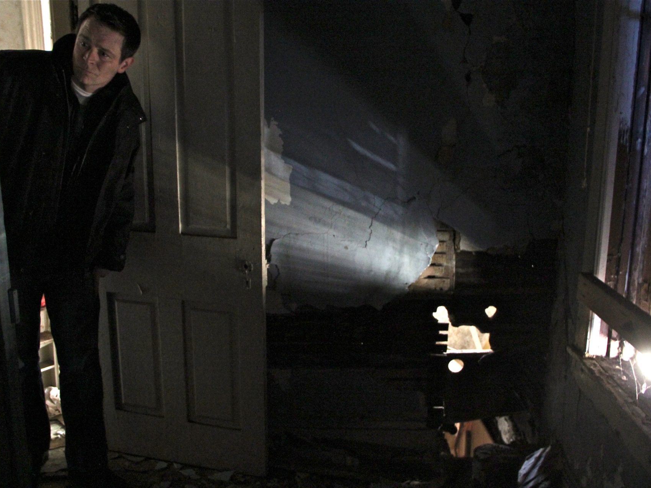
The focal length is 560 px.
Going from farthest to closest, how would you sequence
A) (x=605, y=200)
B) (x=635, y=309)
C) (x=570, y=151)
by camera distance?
(x=570, y=151)
(x=605, y=200)
(x=635, y=309)

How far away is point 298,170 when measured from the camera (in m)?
2.38

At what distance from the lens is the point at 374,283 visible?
2491mm

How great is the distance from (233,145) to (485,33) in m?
1.12

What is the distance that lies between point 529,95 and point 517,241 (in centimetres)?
62

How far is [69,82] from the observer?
72.9 inches

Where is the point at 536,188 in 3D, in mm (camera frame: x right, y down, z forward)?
(903, -238, 2416)

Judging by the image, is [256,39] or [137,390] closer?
[256,39]

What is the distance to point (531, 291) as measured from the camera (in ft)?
8.23

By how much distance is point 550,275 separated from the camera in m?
2.49

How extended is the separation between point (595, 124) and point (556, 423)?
3.99 ft

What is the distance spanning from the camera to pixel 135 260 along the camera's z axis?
228cm

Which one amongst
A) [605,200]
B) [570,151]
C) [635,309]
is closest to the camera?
[635,309]

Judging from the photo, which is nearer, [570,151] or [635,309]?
[635,309]

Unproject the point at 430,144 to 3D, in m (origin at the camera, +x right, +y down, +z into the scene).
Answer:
(0.44, -0.42, 2.37)

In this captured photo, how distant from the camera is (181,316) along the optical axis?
2282 mm

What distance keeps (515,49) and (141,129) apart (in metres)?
1.54

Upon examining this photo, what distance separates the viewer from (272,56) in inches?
91.3

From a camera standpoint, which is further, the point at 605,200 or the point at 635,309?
the point at 605,200

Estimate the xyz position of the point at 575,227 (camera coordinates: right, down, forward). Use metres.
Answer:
(1.00, -0.07, 2.26)

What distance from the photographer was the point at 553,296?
8.21 ft

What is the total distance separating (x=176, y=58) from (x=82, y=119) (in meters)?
0.43

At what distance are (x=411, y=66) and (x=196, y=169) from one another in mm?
967
